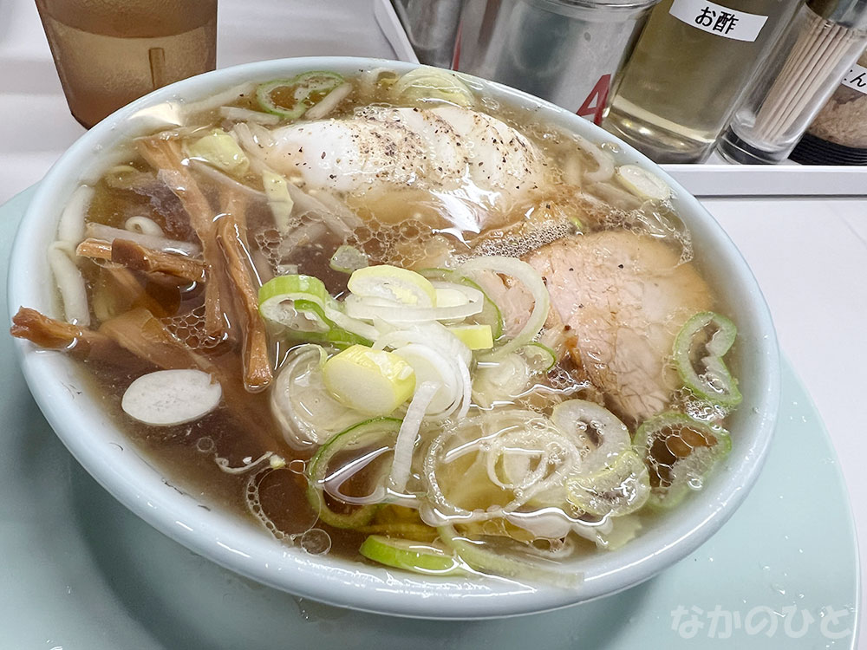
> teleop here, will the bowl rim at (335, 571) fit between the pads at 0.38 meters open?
yes
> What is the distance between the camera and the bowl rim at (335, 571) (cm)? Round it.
23 centimeters
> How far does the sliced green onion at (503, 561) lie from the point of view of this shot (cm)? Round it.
24 centimeters
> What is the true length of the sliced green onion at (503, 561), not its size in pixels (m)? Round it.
0.04 meters
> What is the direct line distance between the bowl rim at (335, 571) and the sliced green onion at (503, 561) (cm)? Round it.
4 centimeters
